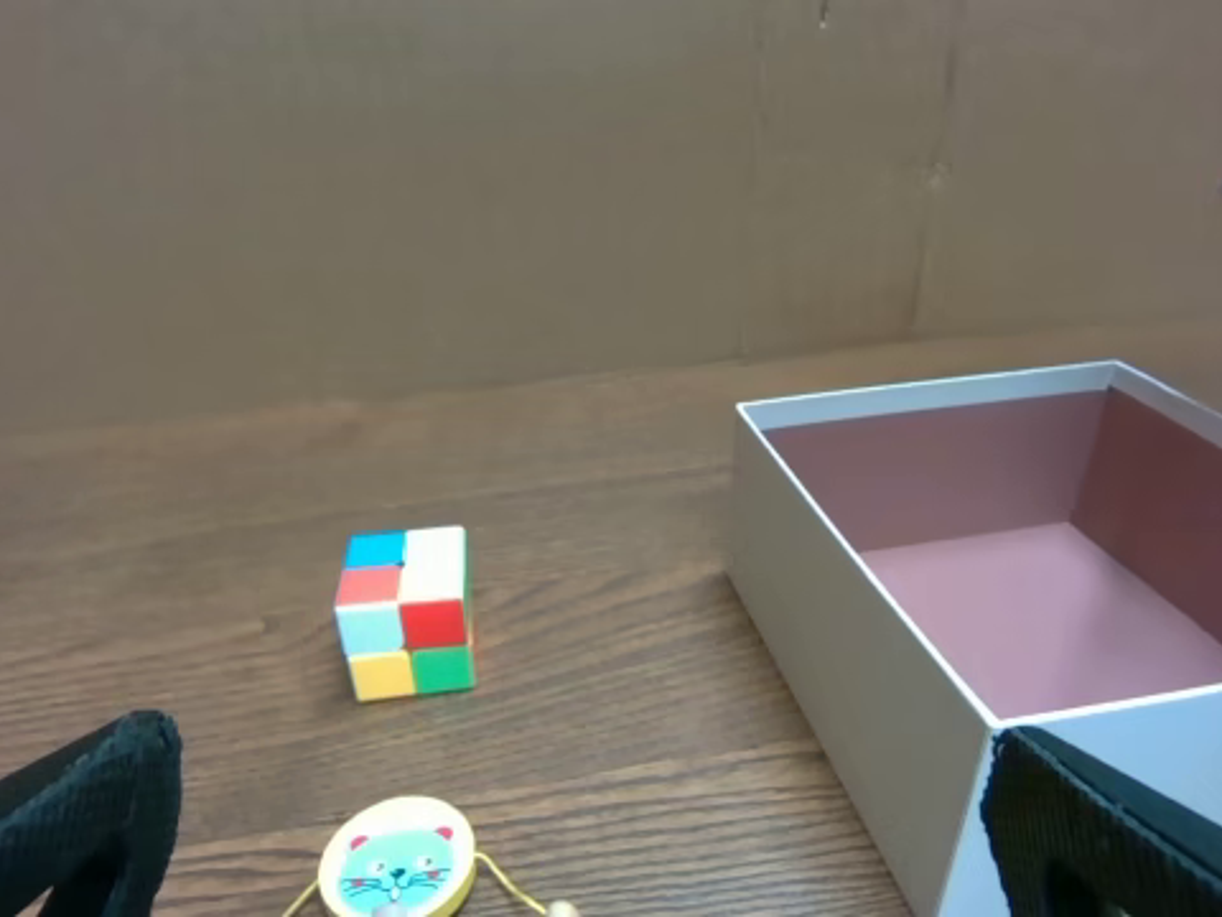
(1) To move the cube @ (400, 587) farther from the middle of the picture, which way would it have to go, right or left? Format: JSON
Solution: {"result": "left"}
(2) Which vertical edge of the picture, right or left, is furthest from the cube @ (400, 587)? Format: JSON
Solution: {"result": "right"}
(3) Swinging the camera to the left, is the box @ (1039, 551) lost from view later or earlier than the middle of the current shot? Format: JSON
Solution: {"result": "earlier"}
